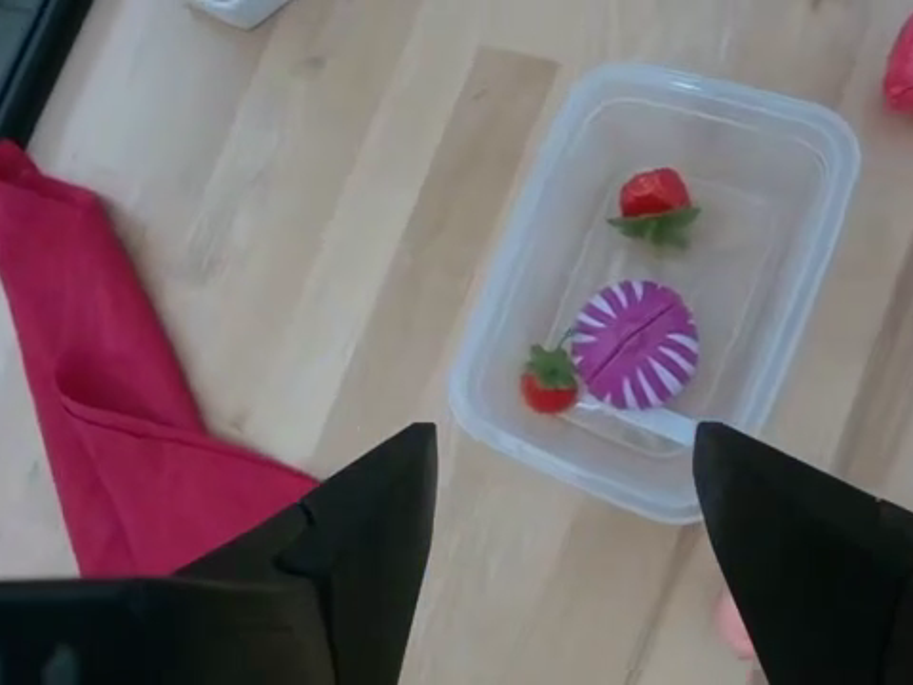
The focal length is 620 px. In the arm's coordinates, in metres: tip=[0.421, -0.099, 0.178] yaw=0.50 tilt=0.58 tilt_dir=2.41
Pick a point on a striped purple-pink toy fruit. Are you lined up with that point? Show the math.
Striped purple-pink toy fruit: pixel (636, 343)
Where the gripper would land: (623, 464)
Gap right in the image ≈ 0.009 m
Gap up in the image ≈ 0.048 m
Image right, in the arm's axes = (cos(yaw), sin(yaw)) = (cos(0.50), sin(0.50)) = (0.878, 0.479)
Image up, in the arm's axes = (-sin(yaw), cos(yaw)) = (-0.479, 0.878)
Move = gap right × image right + gap up × image up = 0.009 × (0.878, 0.479) + 0.048 × (-0.479, 0.878) = (-0.015, 0.046) m
Goal = tip + move = (0.421, -0.099) + (-0.015, 0.046) = (0.406, -0.053) m
Length of the move = √((-0.015)² + 0.046²) = 0.048 m
Lined up (within 0.02 m)? 0.048 ≥ 0.02, so no
